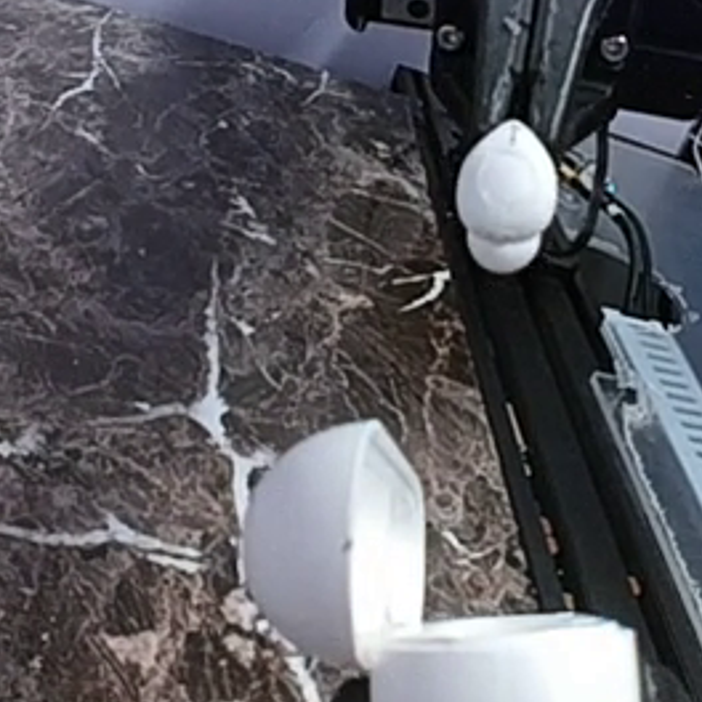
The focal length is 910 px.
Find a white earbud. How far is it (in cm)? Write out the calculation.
Pixel: (506, 184)
Opposite edges: (458, 196), (557, 196)
Apparent size = 557 - 458 = 99 px
Real size ≈ 1.5 cm
Distance = focal length * real size / apparent size = 910 * 1.5 / 99 = 13.8 cm
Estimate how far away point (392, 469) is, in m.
0.092
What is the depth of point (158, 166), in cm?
44.2
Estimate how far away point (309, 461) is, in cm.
8.5
